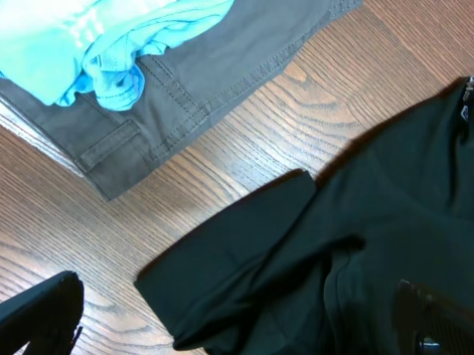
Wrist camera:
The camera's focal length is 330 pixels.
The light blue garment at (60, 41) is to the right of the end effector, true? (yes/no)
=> No
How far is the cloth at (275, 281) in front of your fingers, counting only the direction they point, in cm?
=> Still 16.7 cm.
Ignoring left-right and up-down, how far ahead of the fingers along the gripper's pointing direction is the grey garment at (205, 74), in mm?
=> 173 mm or so.
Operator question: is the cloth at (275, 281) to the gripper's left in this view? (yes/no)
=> No
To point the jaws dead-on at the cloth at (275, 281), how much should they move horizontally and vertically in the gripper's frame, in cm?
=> The alignment correction needed for the cloth at (275, 281) in the tool frame is 3.4 cm to the right and 15.8 cm down.
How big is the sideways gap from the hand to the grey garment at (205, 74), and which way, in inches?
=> That's 1.0 in to the left.
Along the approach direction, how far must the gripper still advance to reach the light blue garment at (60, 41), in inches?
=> Roughly 5.7 in ahead of the tips.
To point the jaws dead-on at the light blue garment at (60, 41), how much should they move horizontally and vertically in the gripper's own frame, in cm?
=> You'd move 11.0 cm to the left and 5.8 cm up.
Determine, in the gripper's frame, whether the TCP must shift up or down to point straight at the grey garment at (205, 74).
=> For pointing at the grey garment at (205, 74), the required vertical shift in the tool frame is up.
